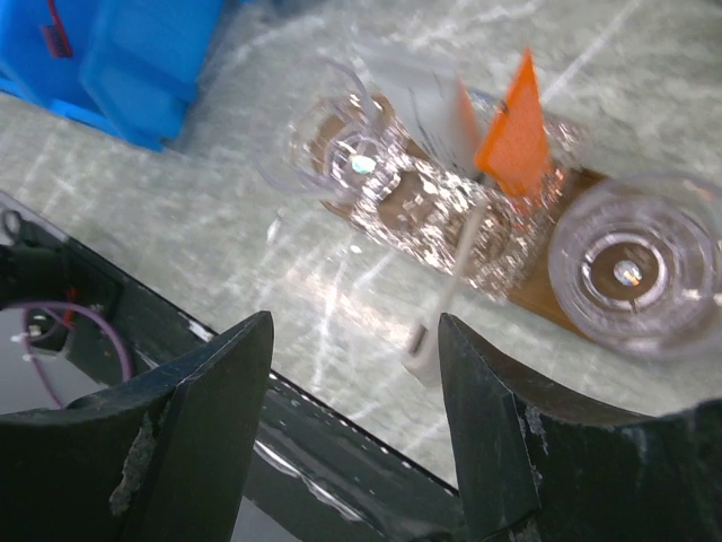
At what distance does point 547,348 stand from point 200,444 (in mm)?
282

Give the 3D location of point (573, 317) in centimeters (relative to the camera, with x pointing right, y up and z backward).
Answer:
(9.7, -2.3, -20.9)

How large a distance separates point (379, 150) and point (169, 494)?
0.215 metres

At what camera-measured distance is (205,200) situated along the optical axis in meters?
0.446

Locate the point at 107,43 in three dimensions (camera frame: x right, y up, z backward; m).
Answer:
(-0.215, 0.184, -0.359)

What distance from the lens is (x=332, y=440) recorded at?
0.379m

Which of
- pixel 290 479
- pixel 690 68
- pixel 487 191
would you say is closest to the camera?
pixel 487 191

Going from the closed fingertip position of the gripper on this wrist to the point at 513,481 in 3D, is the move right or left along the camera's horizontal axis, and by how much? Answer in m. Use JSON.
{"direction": "right", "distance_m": 0.029}

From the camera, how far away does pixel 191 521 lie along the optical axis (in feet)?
0.277

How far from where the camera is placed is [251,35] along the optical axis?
43.3 centimetres

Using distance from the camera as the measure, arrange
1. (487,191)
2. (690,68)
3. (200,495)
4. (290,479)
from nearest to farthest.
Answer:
(200,495), (487,191), (690,68), (290,479)

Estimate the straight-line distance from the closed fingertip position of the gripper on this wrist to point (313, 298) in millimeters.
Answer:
249

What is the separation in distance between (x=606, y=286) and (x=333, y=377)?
0.738 feet

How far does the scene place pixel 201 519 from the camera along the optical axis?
0.089 m

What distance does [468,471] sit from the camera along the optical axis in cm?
10.3

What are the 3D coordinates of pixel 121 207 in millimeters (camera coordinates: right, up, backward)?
(-279, 69, -495)

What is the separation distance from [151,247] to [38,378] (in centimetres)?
23.6

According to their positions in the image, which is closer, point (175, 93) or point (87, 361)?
point (175, 93)

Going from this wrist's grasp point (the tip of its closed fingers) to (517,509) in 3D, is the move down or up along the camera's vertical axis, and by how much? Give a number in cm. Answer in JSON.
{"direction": "down", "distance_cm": 2.0}

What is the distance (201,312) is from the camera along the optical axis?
44.3 centimetres

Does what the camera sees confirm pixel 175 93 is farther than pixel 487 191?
Yes

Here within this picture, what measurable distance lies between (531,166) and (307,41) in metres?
0.290

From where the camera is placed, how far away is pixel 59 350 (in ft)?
1.702

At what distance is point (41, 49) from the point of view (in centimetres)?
44.0

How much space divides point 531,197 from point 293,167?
19.9 cm

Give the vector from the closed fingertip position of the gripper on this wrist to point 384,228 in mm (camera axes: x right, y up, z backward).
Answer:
(14, 42, -110)
